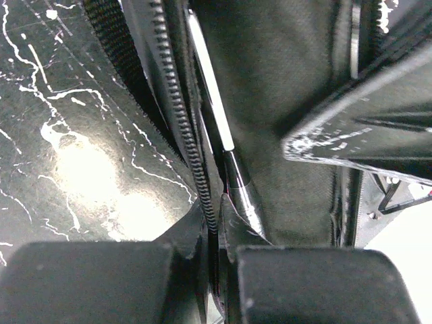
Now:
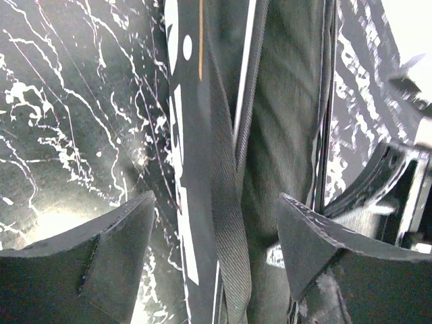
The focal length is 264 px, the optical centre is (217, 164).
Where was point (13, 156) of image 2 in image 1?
out of view
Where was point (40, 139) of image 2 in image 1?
out of view
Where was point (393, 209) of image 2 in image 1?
out of view
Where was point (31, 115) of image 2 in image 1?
out of view
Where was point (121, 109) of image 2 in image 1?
out of view
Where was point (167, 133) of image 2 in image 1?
out of view
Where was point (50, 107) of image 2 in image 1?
out of view
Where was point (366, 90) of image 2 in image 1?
out of view
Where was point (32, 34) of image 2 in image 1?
out of view
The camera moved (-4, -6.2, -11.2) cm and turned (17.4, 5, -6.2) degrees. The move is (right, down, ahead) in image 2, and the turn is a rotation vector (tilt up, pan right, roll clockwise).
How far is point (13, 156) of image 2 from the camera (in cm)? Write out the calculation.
Same point in image 1: out of view, so can't triangulate
Depth: about 27.6 cm
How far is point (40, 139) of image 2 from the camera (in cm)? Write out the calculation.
Same point in image 1: out of view, so can't triangulate
Depth: about 28.4 cm
